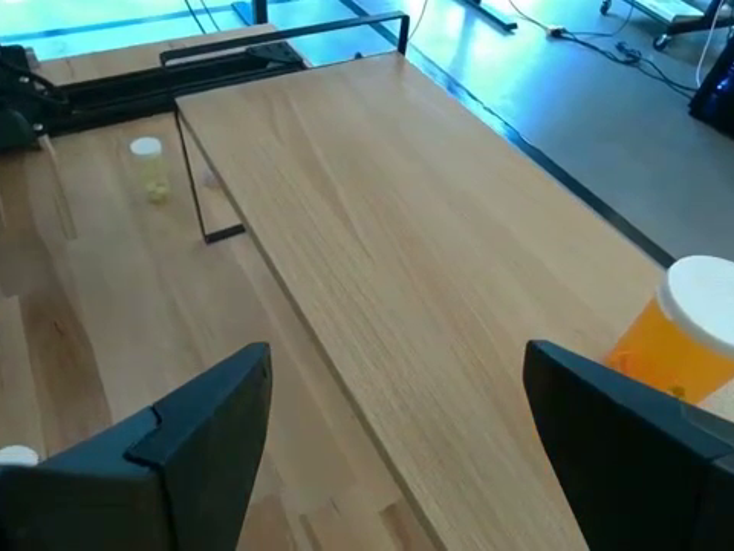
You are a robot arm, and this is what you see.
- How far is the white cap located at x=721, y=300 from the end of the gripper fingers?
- Approx. 14.2 cm
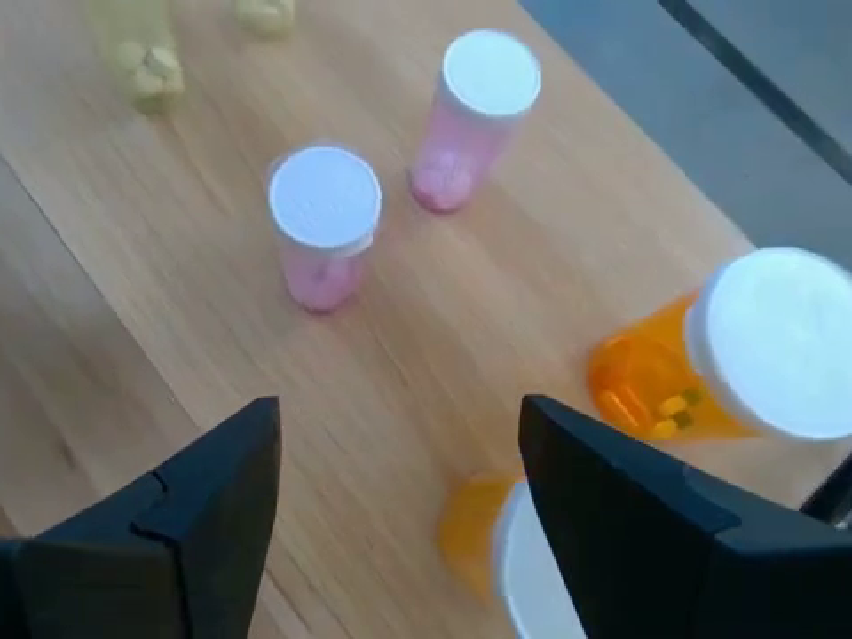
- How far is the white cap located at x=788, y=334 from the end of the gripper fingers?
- Approx. 9.1 cm
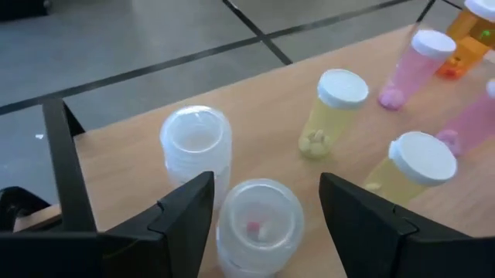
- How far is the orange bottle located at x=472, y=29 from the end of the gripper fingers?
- Approx. 24.8 cm
